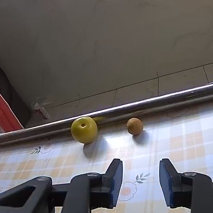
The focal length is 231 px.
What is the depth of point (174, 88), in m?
1.34
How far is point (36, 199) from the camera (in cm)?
7.0
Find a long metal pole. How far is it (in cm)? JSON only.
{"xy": [201, 95], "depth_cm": 36.3}
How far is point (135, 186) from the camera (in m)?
0.29
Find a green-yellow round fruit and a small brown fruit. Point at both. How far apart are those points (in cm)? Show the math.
Green-yellow round fruit: pixel (84, 129), depth: about 37.8 cm
Small brown fruit: pixel (134, 126), depth: about 36.2 cm
Difference across the image: about 8.4 cm
Depth difference = 37.8 - 36.2 = 1.6 cm
Total distance = sqrt(difference across the image^2 + depth difference^2) = sqrt(8.4^2 + 1.6^2) = 8.6 cm
